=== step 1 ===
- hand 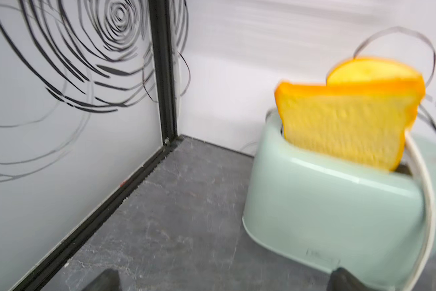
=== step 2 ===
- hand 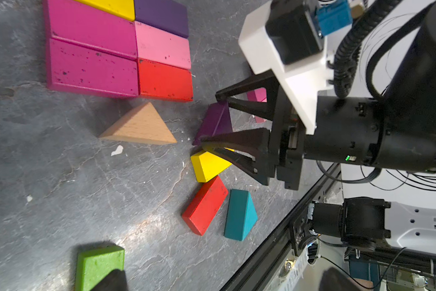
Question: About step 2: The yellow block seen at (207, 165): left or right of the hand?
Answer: left

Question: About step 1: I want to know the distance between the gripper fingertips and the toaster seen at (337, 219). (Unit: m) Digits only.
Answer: 0.194

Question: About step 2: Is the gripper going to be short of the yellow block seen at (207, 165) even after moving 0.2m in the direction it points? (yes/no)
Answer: No

